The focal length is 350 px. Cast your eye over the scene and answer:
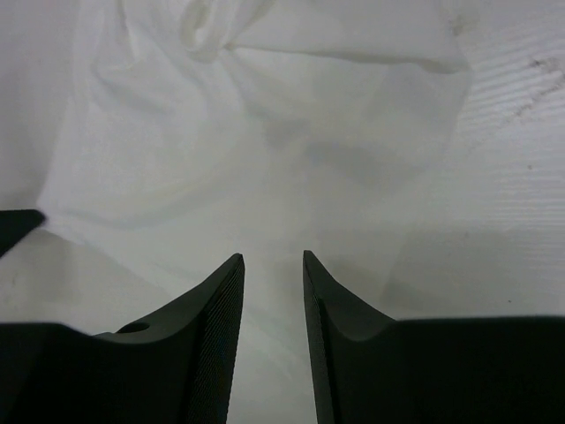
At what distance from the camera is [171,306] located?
9.2 centimetres

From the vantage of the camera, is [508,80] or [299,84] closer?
[508,80]

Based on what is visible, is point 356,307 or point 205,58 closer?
point 356,307

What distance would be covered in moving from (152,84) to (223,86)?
0.224ft

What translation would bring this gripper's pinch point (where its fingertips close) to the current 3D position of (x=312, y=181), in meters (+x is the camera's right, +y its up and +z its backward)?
(0.020, 0.038, -0.043)

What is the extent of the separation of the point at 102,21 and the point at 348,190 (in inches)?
9.67

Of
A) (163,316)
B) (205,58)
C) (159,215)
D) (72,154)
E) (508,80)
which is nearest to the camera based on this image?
(163,316)

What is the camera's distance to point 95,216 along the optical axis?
30.2cm

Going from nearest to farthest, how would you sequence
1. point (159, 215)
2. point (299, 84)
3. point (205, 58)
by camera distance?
1. point (299, 84)
2. point (205, 58)
3. point (159, 215)

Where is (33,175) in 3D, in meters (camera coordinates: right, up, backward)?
(-0.259, 0.041, -0.354)

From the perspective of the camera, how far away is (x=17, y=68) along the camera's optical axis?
1.155 ft

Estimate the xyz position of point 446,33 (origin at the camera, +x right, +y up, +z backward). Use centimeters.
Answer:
(7.2, 8.1, -15.2)

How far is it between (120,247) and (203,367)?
0.808ft

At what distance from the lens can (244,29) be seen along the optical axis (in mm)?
207

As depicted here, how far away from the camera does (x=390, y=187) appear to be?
0.562 feet

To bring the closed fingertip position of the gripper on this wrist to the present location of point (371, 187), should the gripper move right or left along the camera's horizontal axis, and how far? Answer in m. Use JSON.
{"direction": "right", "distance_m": 0.049}

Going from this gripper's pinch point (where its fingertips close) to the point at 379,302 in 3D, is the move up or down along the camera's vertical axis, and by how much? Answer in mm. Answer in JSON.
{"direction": "down", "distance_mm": 26}

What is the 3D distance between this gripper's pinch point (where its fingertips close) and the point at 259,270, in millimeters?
70

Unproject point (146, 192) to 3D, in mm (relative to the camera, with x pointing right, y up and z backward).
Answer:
(-104, 18, -264)

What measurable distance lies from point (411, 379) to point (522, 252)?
0.475ft

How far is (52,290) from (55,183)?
0.112 metres

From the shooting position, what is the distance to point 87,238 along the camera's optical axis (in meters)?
0.312

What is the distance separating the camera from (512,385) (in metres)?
0.030

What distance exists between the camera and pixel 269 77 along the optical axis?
201 millimetres

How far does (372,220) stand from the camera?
0.582ft

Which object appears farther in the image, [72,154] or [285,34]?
[72,154]

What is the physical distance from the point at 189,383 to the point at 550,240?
149mm
